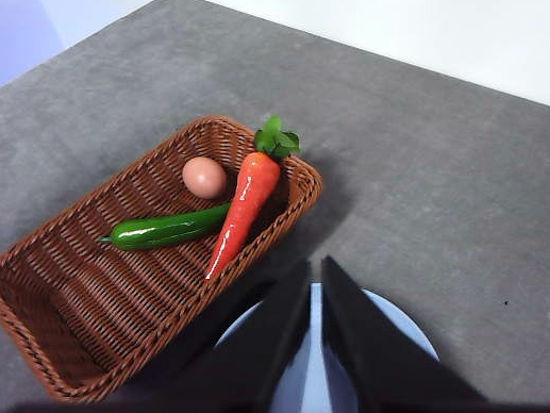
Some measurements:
Checking: how far is the green pepper near (168, 229) from my camera right now in mm? Answer: 486 millimetres
need width of the pinkish-tan egg near (203, 178)
Report lengths in mm. Answer: 50 millimetres
How far away from the viewer does the red-orange carrot near (244, 207) sit in mm? Answer: 471 millimetres
Need depth of the basket near (60, 312) from the camera. Report lengths in mm. Answer: 464 millimetres
What is the depth value of the pinkish-tan egg near (203, 178) in mm? Answer: 527 millimetres
